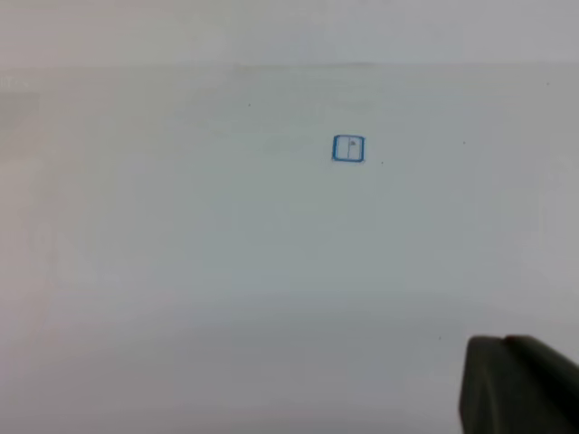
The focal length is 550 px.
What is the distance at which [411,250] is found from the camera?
264 mm

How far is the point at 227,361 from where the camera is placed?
9.02 inches

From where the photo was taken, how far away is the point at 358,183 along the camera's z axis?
0.294 metres

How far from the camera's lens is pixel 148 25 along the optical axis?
1.187 ft

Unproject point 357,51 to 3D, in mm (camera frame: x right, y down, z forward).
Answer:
(52, -121, 368)

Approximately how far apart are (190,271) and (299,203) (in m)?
0.068

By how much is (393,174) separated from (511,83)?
0.395 feet

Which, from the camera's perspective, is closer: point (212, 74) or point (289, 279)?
point (289, 279)

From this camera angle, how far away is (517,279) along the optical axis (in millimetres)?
250

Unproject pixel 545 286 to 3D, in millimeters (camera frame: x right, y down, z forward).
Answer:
(118, 24, 247)

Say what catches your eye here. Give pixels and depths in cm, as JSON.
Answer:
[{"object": "small blue-edged square", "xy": [347, 148], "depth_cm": 31.2}]

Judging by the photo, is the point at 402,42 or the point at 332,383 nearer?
the point at 332,383

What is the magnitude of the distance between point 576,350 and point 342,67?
0.753ft

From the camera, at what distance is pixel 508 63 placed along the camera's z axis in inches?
14.34

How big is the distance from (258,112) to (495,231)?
153 millimetres

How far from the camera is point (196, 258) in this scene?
10.36 inches

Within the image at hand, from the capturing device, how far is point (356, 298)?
24.7cm
